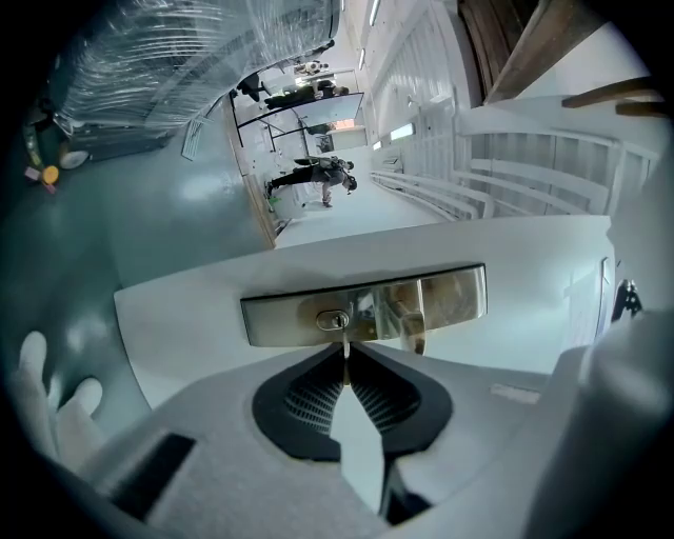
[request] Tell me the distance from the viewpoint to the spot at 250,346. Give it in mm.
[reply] roughly 184 mm
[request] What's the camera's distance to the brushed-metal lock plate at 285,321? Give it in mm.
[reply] roughly 174 mm
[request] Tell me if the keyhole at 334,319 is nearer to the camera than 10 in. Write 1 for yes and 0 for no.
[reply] 1
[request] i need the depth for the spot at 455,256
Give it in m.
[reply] roughly 0.167 m
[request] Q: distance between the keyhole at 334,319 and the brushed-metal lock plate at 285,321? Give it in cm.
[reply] roughly 5.7 cm
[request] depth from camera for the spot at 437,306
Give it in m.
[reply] roughly 0.163 m
